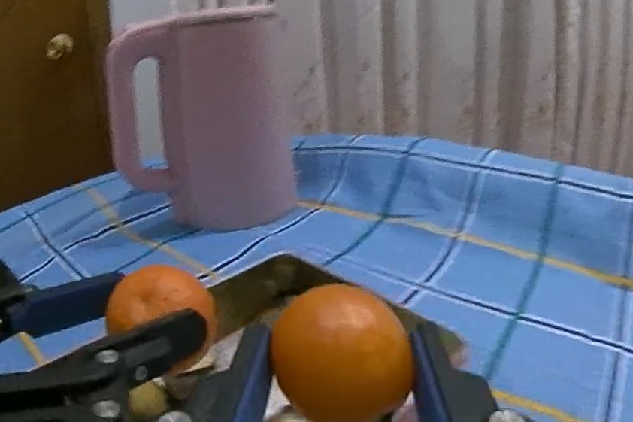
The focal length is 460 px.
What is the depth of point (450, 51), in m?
1.214
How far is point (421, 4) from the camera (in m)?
1.154
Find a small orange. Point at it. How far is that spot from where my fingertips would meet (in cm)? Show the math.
Where the fingertips would meet: at (339, 348), depth ≈ 12.9 cm
Small orange: at (340, 345), depth ≈ 10.5 cm
Ahead = object depth - fingertip depth = 10.5 - 12.9 = -2.4 cm
Right of the fingertips ≈ 0.0 cm
Down from the fingertips ≈ -0.8 cm
Total distance = √(ahead² + right² + down²) = √((-2.4)² + 0.0² + (-0.8)²) = 2.5 cm
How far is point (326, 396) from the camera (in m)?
0.104
